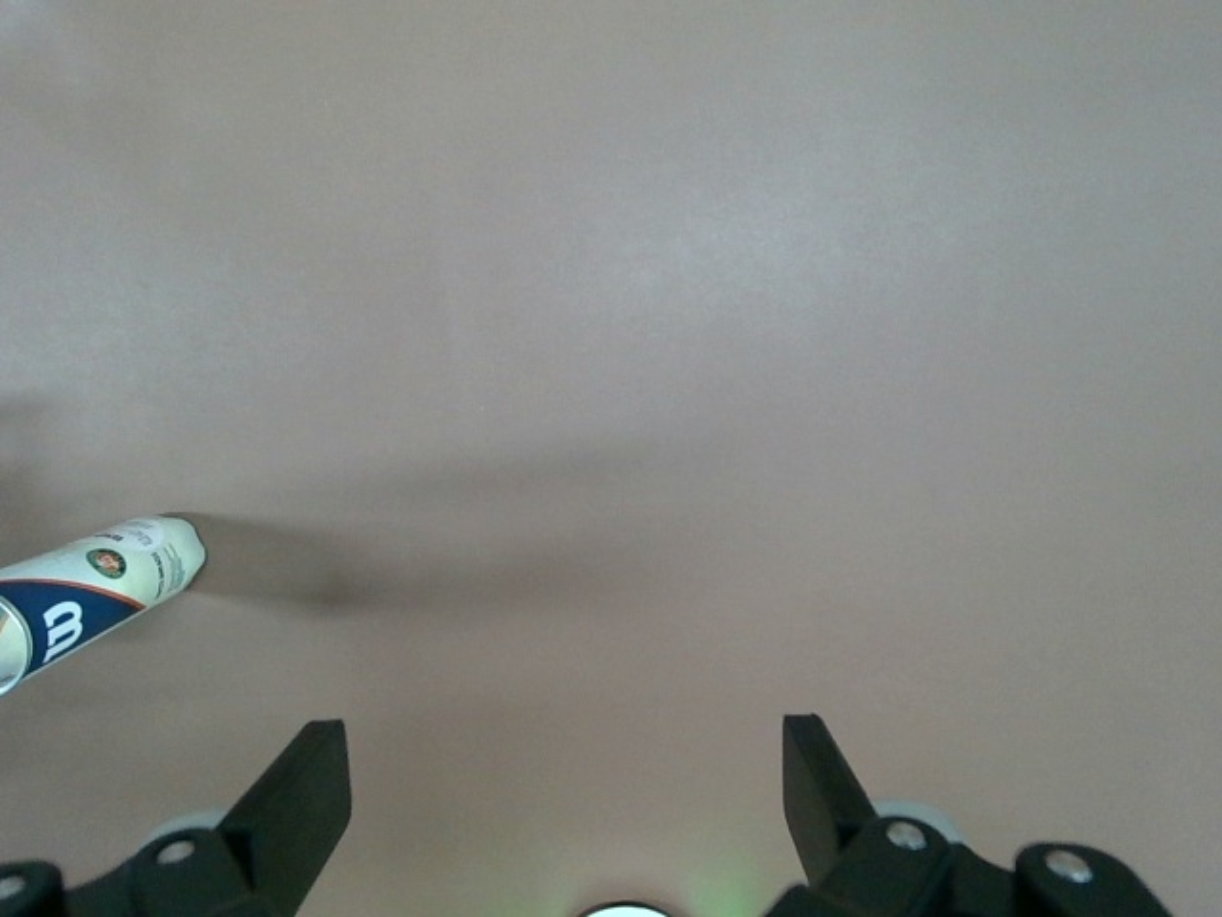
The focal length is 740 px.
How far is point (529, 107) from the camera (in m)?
0.596
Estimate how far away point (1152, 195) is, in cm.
59.4
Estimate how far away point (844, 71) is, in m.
0.585
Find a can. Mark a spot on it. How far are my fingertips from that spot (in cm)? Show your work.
Where the fingertips would meet: at (566, 730), depth ≈ 16.4 cm
Can: at (73, 593), depth ≈ 50.5 cm
Ahead = object depth - fingertip depth = 50.5 - 16.4 = 34.1 cm
Right of the fingertips ≈ -36.3 cm
Down from the fingertips ≈ 3.1 cm
Straight-line distance = sqrt(ahead^2 + right^2 + down^2) = sqrt(34.1^2 + (-36.3)^2 + 3.1^2) = 49.9 cm
